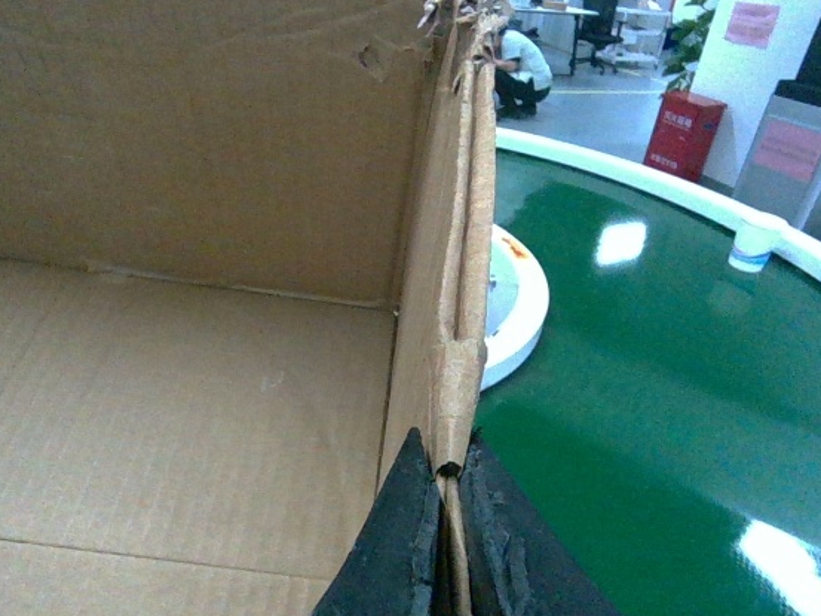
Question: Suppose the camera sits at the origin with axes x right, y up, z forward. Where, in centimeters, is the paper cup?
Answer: 59.2, 11.5, 94.2

